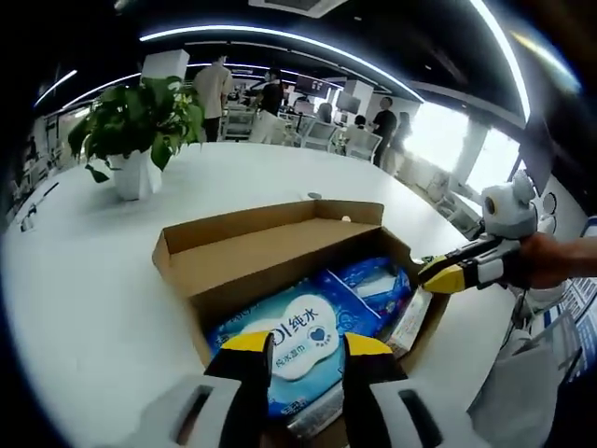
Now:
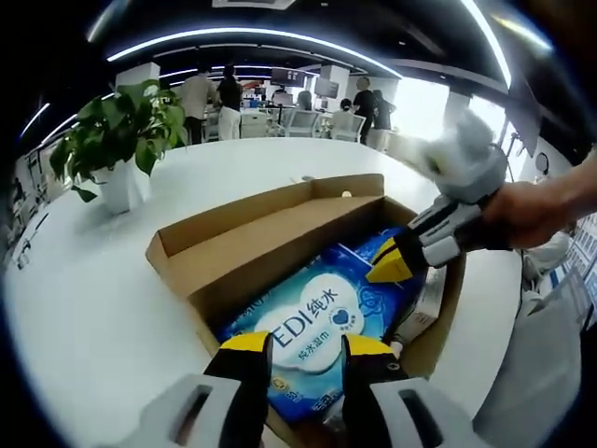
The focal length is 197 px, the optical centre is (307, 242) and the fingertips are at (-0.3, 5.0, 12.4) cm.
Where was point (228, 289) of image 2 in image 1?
[222, 296]
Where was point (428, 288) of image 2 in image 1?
[406, 321]
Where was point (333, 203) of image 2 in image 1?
[333, 225]
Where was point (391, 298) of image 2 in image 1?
[367, 324]
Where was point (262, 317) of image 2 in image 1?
[248, 326]
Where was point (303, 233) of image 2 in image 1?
[304, 253]
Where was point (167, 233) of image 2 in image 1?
[172, 232]
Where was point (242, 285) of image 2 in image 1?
[237, 294]
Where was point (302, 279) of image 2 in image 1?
[288, 296]
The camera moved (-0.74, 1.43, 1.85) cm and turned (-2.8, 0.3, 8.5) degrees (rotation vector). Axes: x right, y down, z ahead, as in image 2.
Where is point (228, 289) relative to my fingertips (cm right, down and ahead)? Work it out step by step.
Match in image 1: (222, 296)
Lens distortion: small
With the camera's turn undone = (222, 296) rotated by (2.8, -0.3, -8.5) degrees = (230, 298)
Disparity in y = 298 - 289 = 9 px, too small to triangulate
Estimated depth ≈ 14.2 cm
Right of the camera ≈ -6.2 cm
Down from the camera ≈ 3.7 cm
Offset = (right, down, depth) - fingertips = (-6.2, 3.7, 14.2) - (-0.3, 5.0, 12.4) = (-5.9, -1.3, 1.8) cm
Between the fingers? no
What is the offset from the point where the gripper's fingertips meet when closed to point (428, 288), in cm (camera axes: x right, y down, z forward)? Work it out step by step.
Match in image 1: (406, 321)
Lens distortion: too large to triangulate
Estimated depth ≈ 17.9 cm
Right of the camera ≈ 13.1 cm
Down from the camera ≈ 5.0 cm
Offset = (right, down, depth) - fingertips = (13.1, 5.0, 17.9) - (-0.3, 5.0, 12.4) = (13.4, 0.0, 5.5) cm
Between the fingers? no
